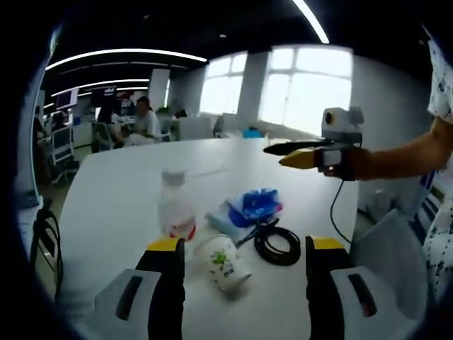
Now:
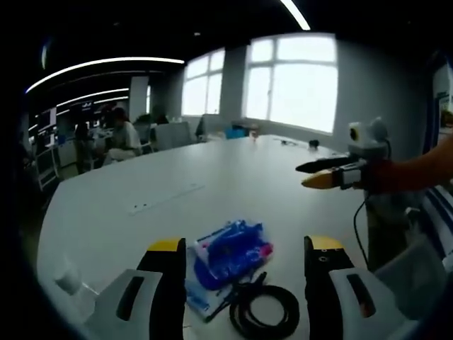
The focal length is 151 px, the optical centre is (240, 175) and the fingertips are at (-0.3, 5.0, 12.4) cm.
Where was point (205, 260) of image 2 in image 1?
[238, 207]
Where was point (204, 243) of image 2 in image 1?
[235, 198]
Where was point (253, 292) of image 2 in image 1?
[269, 231]
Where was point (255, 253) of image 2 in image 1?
[271, 207]
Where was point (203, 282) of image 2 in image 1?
[235, 222]
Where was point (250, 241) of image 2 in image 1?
[268, 200]
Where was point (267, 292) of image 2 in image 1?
[278, 233]
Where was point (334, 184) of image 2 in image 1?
[315, 164]
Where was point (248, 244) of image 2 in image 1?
[267, 202]
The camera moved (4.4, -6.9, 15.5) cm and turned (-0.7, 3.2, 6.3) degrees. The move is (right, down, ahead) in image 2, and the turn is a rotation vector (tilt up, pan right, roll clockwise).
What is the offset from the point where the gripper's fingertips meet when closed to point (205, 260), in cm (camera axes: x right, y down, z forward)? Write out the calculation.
Same point in image 1: (238, 207)
Lens distortion: too large to triangulate
Estimated depth ≈ 22.7 cm
Right of the camera ≈ -6.1 cm
Down from the camera ≈ 15.0 cm
Offset = (right, down, depth) - fingertips = (-6.1, 15.0, 22.7) - (-0.3, 5.0, 12.4) = (-5.8, 10.0, 10.3) cm
Would closing now pinch that exact spot? no
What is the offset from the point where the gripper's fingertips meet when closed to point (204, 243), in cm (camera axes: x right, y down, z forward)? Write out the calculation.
Same point in image 1: (235, 198)
Lens distortion: too large to triangulate
Estimated depth ≈ 28.0 cm
Right of the camera ≈ -7.4 cm
Down from the camera ≈ 14.0 cm
Offset = (right, down, depth) - fingertips = (-7.4, 14.0, 28.0) - (-0.3, 5.0, 12.4) = (-7.1, 9.0, 15.6) cm
Would closing now pinch that exact spot? no
